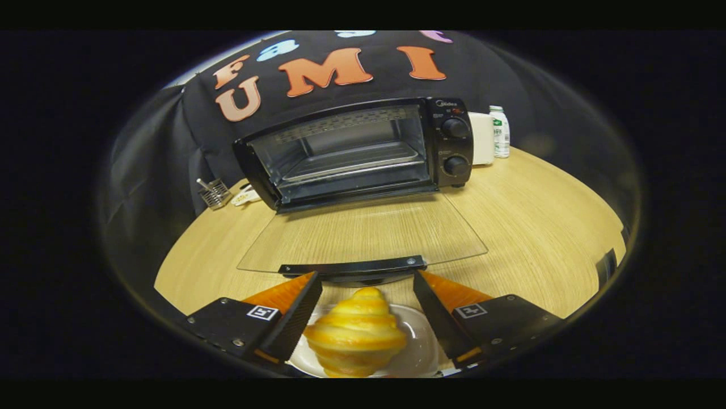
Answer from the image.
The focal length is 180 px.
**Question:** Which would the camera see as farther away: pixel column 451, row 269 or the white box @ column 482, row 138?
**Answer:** The white box @ column 482, row 138

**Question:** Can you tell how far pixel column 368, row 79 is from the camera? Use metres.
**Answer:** Roughly 0.536m

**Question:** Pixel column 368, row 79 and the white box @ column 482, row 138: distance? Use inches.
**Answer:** Roughly 20.4in

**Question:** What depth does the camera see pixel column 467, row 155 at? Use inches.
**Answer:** Roughly 9.3in

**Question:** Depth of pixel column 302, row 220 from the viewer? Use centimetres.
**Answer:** Roughly 28.8cm

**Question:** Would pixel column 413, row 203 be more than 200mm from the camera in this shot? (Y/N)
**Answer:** Y

